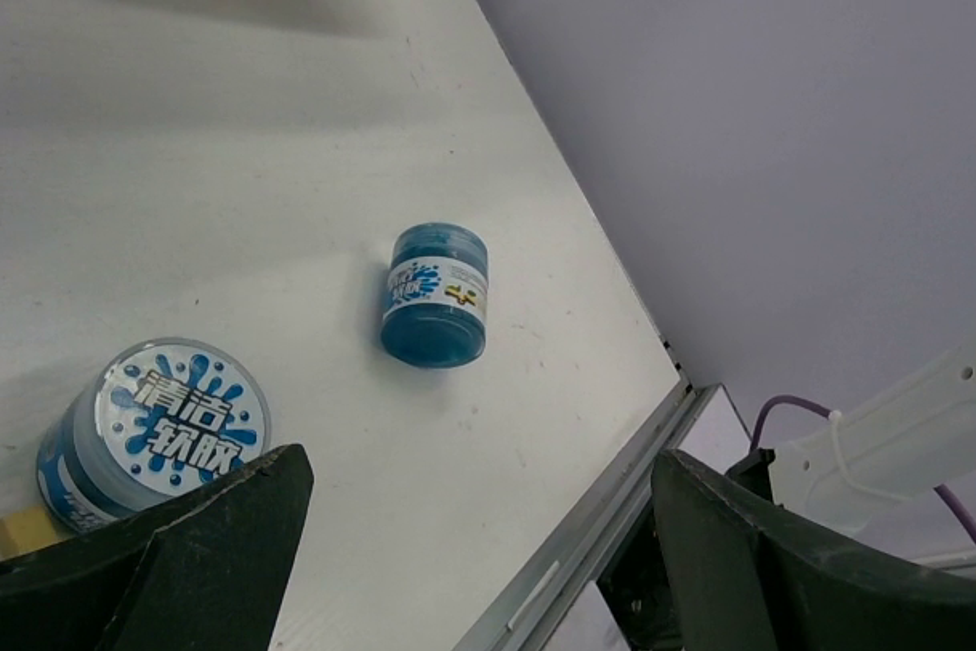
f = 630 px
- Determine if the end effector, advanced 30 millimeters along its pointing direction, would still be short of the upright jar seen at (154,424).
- yep
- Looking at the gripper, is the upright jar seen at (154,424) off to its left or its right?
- left
